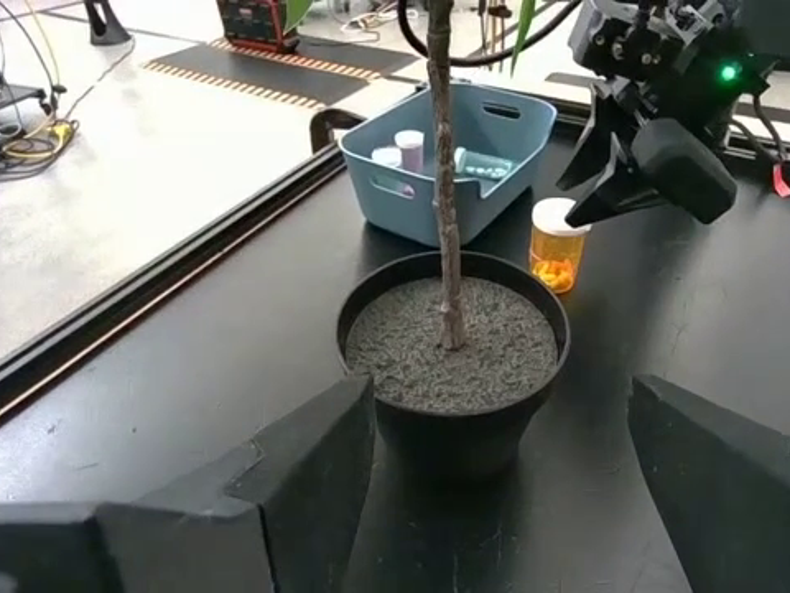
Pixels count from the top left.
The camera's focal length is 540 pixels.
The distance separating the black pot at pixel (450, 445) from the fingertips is 0.162 m.
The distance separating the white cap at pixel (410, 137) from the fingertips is 0.445 m.
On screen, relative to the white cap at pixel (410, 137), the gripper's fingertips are lower.
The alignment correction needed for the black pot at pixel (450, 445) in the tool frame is 0.014 m left and 0.101 m down.
